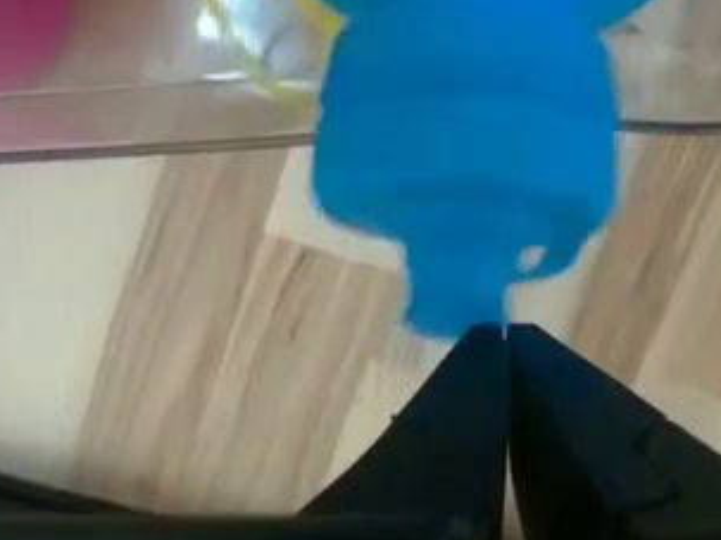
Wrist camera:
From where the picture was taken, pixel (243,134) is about 0.23 metres away.
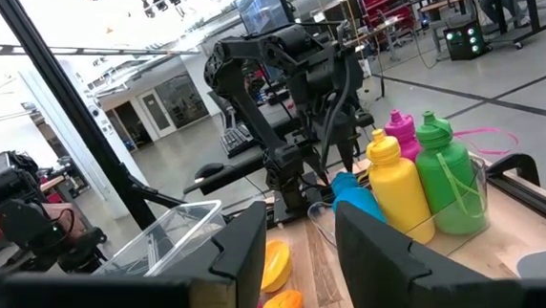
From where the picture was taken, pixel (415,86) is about 4.44 metres away.
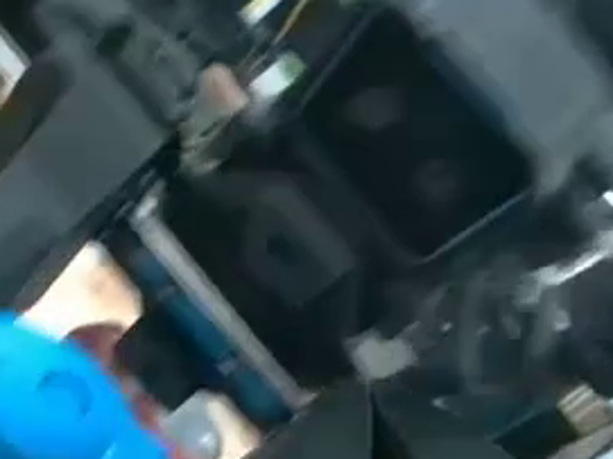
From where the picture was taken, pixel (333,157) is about 0.16 metres away.
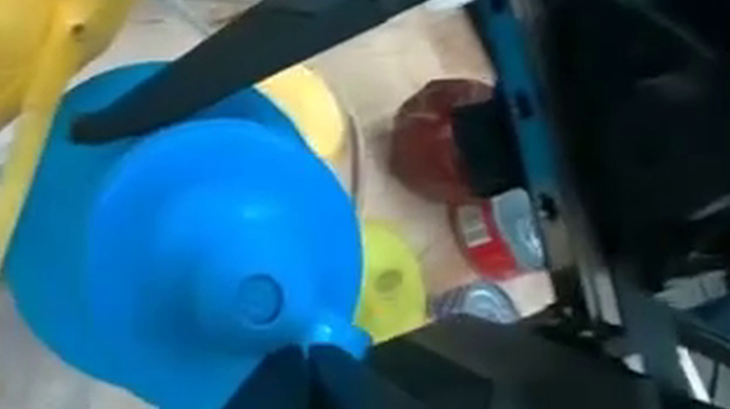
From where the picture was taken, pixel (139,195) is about 0.12 metres away.
